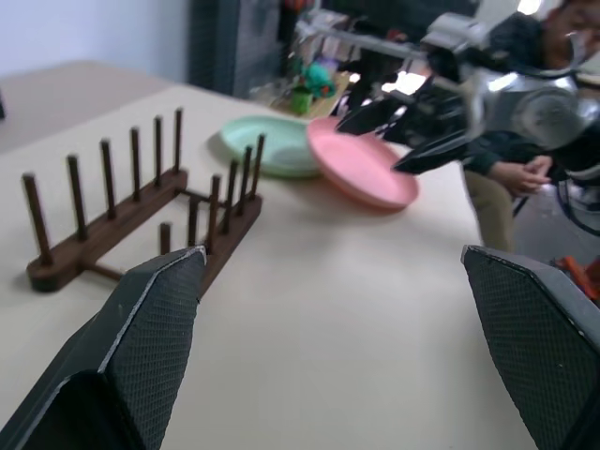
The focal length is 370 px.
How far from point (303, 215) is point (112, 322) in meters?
0.374

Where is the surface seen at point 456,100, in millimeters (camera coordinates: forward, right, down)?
(357, 152, -124)

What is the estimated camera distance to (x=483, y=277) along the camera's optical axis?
0.094 m

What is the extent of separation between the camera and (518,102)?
340 mm

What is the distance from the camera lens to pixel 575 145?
14.34 inches

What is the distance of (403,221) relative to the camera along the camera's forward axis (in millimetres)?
478

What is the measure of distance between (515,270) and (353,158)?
0.483m

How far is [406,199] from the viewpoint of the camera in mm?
500

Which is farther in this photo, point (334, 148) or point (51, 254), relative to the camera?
point (334, 148)

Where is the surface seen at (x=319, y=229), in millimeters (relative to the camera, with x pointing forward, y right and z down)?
(418, 22, 1)

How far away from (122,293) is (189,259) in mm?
24

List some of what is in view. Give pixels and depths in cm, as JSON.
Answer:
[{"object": "rack", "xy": [132, 216], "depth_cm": 35.4}]

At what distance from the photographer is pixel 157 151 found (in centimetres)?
37.7

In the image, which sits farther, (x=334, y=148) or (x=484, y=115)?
(x=334, y=148)

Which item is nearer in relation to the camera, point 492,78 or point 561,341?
point 561,341

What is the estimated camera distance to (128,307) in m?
0.066

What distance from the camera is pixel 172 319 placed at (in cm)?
7.9
